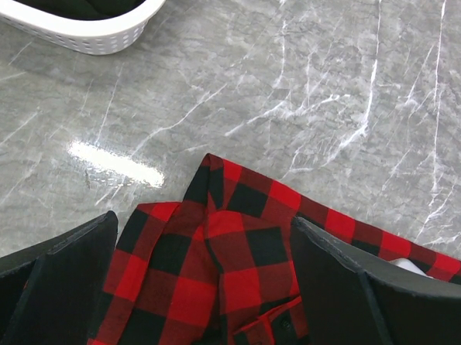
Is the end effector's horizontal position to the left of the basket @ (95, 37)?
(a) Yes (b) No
(b) No

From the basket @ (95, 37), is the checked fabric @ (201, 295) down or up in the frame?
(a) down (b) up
(a) down

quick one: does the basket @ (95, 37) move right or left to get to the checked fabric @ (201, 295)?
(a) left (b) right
(b) right

